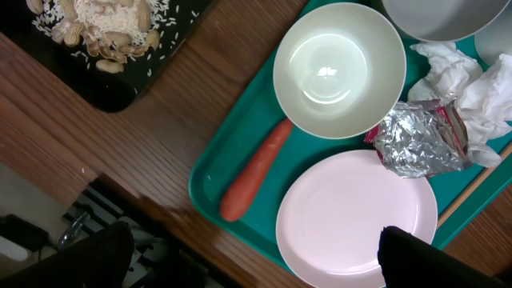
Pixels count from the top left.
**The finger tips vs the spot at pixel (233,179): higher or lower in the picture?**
lower

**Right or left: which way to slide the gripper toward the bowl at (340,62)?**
right

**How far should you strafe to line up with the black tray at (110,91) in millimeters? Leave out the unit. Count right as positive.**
-158

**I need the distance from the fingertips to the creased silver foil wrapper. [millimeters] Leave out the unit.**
223

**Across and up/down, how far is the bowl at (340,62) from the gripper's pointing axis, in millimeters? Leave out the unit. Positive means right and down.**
[88, -30]

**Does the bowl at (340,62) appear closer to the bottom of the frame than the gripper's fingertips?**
no

